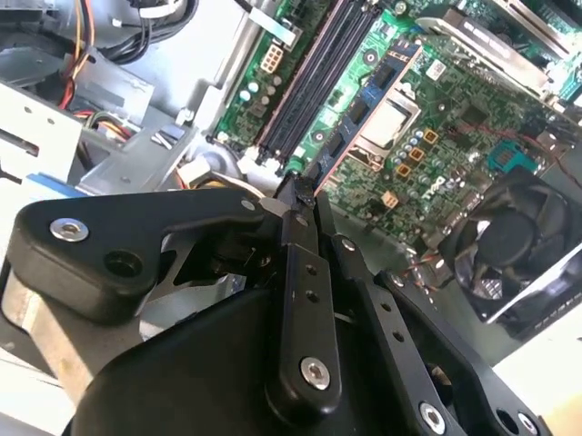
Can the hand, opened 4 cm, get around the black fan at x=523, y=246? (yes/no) no
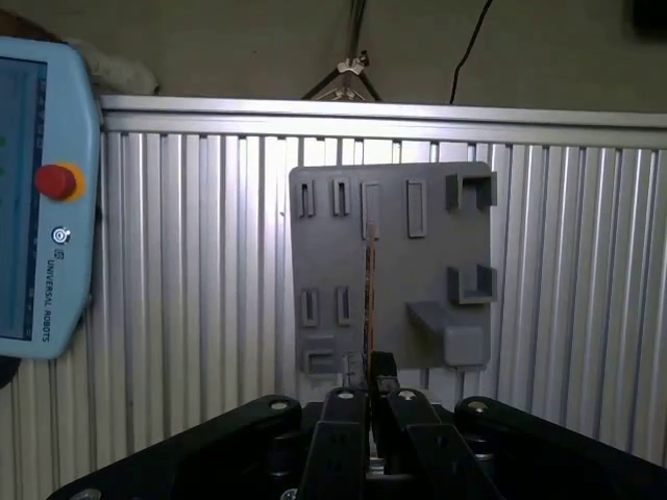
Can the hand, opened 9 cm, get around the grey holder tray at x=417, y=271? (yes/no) no
